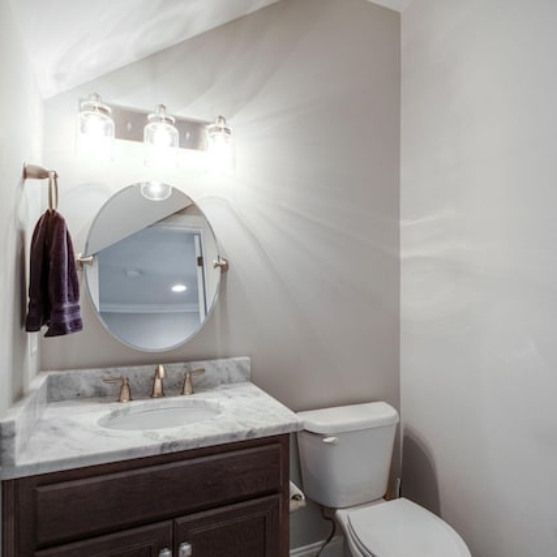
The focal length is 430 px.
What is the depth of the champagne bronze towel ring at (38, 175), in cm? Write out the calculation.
Edge pixels: (24, 164), (58, 204)
Actual span: about 15.1 cm
Span in pixels = sqrt((58 - 24)^2 + (204 - 164)^2) = 52 px
Distance from the camera = focal length * actual span / span in pixels = 430 * 15.1 / 52 = 124.9 cm
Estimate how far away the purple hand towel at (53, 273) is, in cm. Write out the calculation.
Edge pixels: (54, 209), (53, 337)
Actual span: about 36.4 cm
Span in pixels = sqrt((54 - 53)^2 + (337 - 209)^2) = 128 px
Distance from the camera = focal length * actual span / span in pixels = 430 * 36.4 / 128 = 122.3 cm
